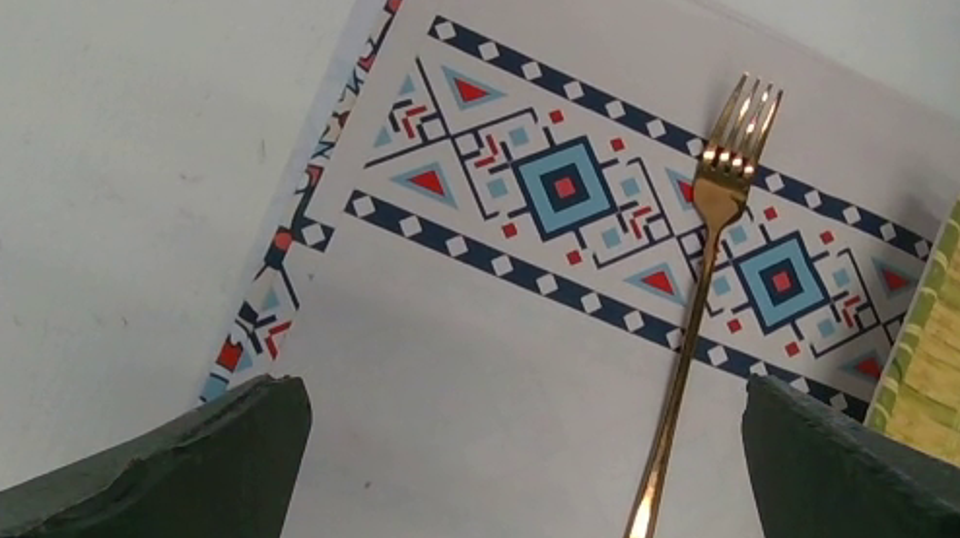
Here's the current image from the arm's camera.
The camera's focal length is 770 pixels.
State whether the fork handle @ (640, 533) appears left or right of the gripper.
Right, as far as I can tell.
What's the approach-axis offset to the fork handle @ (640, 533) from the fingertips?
I'd say 3.4 centimetres.
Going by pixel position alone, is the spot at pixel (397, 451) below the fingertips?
Yes.
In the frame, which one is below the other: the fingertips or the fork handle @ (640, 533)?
In the frame, the fork handle @ (640, 533) is below the fingertips.
